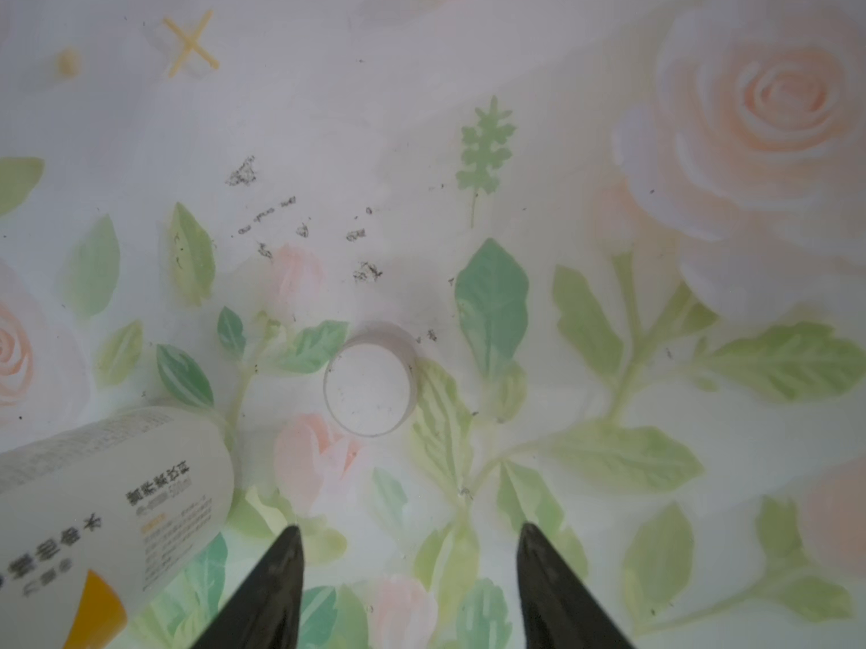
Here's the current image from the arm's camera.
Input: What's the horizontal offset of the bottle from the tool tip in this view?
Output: 0.098 m to the left
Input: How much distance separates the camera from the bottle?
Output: ~0.099 m
